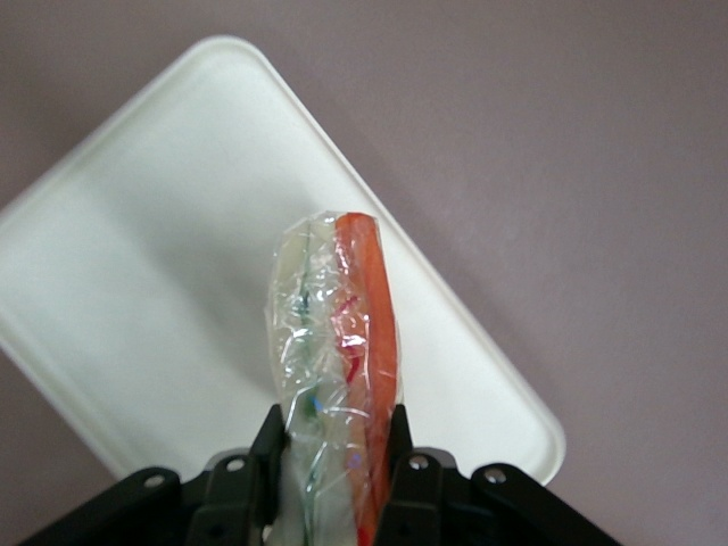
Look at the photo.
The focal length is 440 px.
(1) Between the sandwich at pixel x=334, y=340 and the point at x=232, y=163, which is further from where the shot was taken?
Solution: the point at x=232, y=163
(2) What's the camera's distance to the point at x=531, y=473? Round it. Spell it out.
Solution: thirty-two centimetres
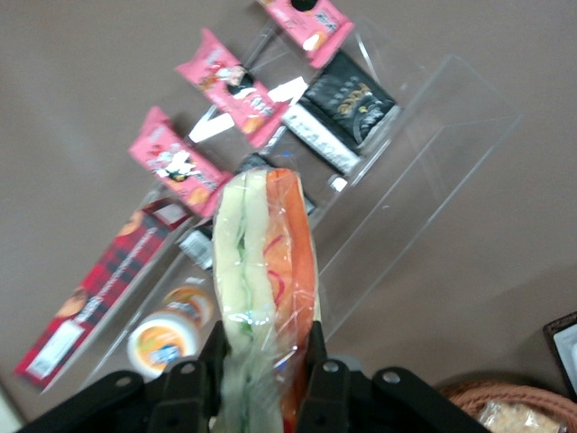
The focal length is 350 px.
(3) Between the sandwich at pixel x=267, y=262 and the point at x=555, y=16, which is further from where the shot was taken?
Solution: the point at x=555, y=16
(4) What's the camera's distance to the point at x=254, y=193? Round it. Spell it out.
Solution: eighteen centimetres
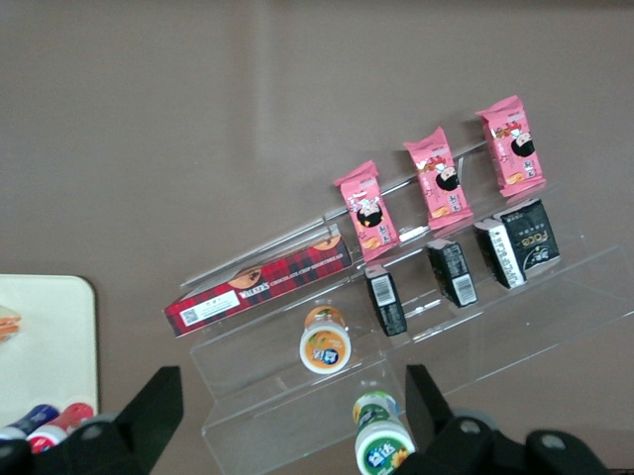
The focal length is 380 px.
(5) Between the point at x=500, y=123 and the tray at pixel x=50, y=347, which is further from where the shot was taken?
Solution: the tray at pixel x=50, y=347
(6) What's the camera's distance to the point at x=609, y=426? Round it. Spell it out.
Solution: fifty-nine centimetres
